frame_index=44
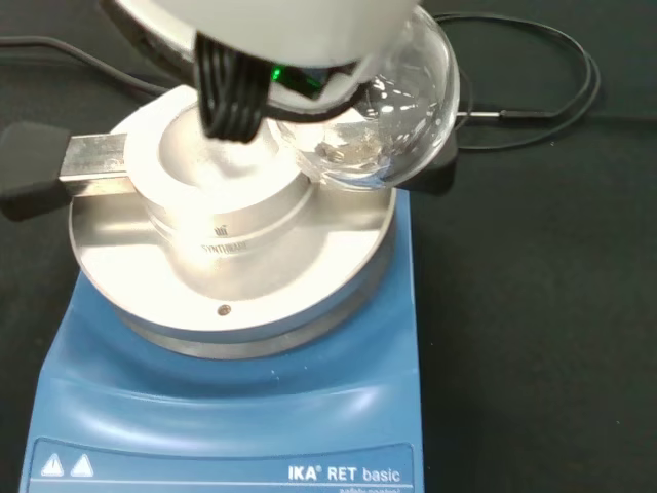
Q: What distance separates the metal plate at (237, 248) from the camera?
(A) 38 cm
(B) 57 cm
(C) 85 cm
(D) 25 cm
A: D
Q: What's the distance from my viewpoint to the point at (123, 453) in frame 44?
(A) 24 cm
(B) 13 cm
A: A
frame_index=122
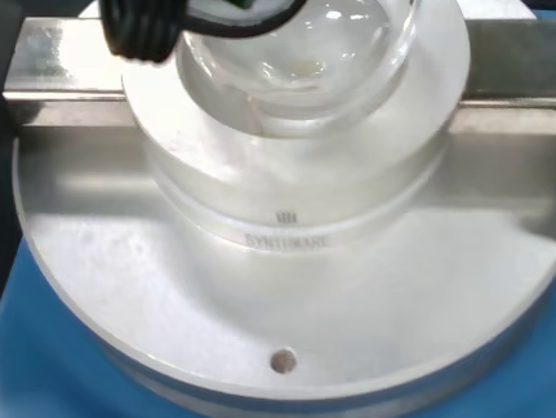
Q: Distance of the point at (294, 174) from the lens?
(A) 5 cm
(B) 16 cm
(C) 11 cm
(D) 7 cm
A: B
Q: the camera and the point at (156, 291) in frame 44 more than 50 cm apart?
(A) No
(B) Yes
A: A
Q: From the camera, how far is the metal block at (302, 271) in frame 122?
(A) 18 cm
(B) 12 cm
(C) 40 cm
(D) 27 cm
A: A
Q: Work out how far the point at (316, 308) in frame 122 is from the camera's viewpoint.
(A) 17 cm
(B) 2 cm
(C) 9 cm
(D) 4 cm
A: A
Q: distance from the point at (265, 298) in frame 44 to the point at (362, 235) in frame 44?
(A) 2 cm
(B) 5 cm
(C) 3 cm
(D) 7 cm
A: B
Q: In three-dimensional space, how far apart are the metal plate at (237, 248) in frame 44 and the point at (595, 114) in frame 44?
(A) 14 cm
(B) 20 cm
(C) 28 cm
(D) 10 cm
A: C
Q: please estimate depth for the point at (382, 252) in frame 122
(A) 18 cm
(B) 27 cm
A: A
